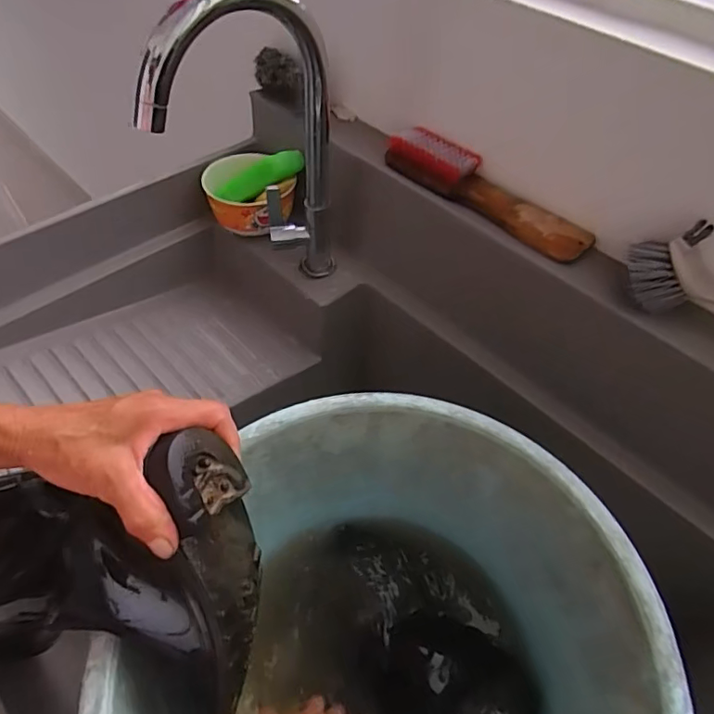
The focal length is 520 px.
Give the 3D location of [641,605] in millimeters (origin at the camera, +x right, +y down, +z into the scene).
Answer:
(174, 152, 320)

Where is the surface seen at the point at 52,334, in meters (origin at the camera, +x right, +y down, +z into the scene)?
(-0.348, -0.026, 0.597)

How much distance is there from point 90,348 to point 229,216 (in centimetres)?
22.0

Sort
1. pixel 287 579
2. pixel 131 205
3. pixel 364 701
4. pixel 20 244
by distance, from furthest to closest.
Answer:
pixel 131 205
pixel 20 244
pixel 287 579
pixel 364 701

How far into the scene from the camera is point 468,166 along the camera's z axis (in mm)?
506

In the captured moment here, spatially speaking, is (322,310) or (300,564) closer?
(300,564)

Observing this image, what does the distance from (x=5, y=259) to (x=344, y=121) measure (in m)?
0.401

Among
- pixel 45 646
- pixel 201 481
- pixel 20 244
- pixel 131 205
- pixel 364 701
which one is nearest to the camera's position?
pixel 201 481

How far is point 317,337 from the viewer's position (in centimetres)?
63.4

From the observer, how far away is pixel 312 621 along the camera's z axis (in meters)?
0.482

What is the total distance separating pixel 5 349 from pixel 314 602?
425 mm

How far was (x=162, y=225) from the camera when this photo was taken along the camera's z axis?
643 millimetres

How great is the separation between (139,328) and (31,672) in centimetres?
35.4

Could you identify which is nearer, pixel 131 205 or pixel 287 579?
pixel 287 579

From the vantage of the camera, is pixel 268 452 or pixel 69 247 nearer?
pixel 268 452

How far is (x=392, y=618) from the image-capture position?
484 mm

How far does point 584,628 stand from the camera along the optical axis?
37.2 centimetres

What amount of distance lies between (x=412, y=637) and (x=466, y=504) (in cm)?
12.8

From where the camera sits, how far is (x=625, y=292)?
430mm

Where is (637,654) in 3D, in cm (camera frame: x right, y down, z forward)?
(17.1, 18.1, 31.9)

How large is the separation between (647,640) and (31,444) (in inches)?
14.58

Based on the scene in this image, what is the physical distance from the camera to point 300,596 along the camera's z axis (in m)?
0.490

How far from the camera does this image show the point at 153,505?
29.1cm
